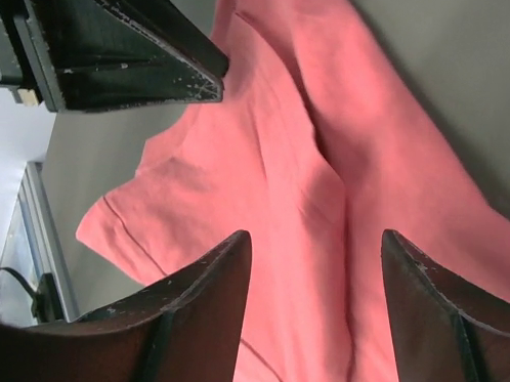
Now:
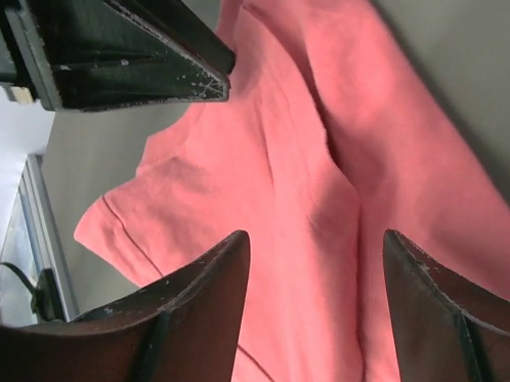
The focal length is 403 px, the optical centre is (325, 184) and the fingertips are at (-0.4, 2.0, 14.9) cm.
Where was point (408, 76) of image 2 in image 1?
[389, 75]
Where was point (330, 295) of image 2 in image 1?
[320, 280]
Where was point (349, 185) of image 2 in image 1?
[337, 178]
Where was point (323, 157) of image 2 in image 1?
[312, 152]
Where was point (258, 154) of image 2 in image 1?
[252, 152]
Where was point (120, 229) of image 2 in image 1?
[120, 228]
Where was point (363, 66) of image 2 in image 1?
[347, 65]
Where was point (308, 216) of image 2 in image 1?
[300, 208]
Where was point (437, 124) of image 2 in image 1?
[416, 118]
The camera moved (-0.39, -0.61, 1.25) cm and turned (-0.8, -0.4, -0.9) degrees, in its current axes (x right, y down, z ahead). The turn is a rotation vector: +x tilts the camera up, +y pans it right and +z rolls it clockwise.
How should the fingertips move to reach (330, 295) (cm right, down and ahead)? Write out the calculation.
In image 1: (320, 280)
Lens distortion: small
Corrected for the turn = (320, 280) rotated by (0.8, 0.4, 0.9) degrees = (321, 274)
Shift in y = 274 - 295 = -21 px
Pixels from centre = 274 - 184 = 90 px
Depth = (focal length * move down - pixels from centre * move ahead) / shift = (403 * (-0.61) - 90 * 1.25) / (-21) = (-245.83 - 112.5) / (-21) = -358.33 / (-21) = 17.1 cm
Right of the camera = (x - centre x) * depth / focal length = (330 - 325) * 17.1 / 403 = 0.2 cm
Down from the camera = (y - centre y) * depth / focal length = (295 - 184) * 17.1 / 403 = 4.7 cm
From the fingertips = (right, down, depth) - fingertips = (0.2, 4.7, 17.1) - (-0.4, 2.0, 14.9) = (0.6, 2.7, 2.2) cm
Between the fingers? no
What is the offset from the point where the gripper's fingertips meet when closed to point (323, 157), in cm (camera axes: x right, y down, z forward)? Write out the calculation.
In image 1: (312, 152)
Lens distortion: small, but the parallax is too slight for a reliable depth
Depth by eye ~ 17.9 cm
Right of the camera = (x - centre x) * depth / focal length = (323 - 325) * 17.9 / 403 = -0.1 cm
Down from the camera = (y - centre y) * depth / focal length = (157 - 184) * 17.9 / 403 = -1.2 cm
From the fingertips = (right, down, depth) - fingertips = (-0.1, -1.2, 17.9) - (-0.4, 2.0, 14.9) = (0.3, -3.2, 3.0) cm
Between the fingers? no
